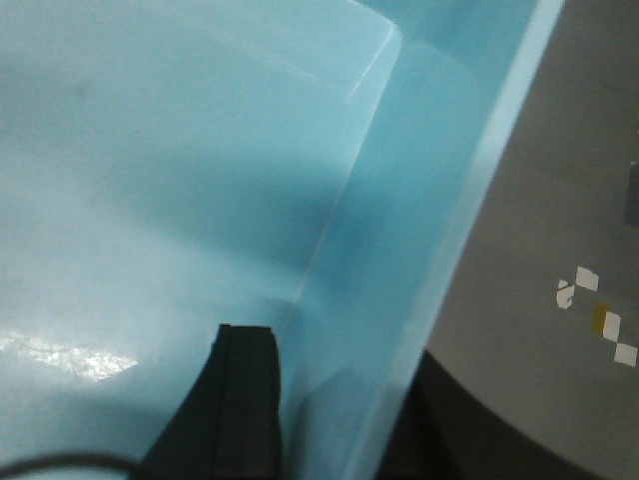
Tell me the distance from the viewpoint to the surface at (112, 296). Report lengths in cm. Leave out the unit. 17.0
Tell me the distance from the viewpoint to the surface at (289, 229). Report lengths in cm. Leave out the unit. 18.2
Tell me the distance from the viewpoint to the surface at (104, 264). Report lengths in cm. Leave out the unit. 17.2
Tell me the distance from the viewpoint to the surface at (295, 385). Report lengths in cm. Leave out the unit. 13.5
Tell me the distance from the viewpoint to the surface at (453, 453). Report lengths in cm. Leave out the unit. 6.7
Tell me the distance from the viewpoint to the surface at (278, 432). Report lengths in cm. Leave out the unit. 7.8
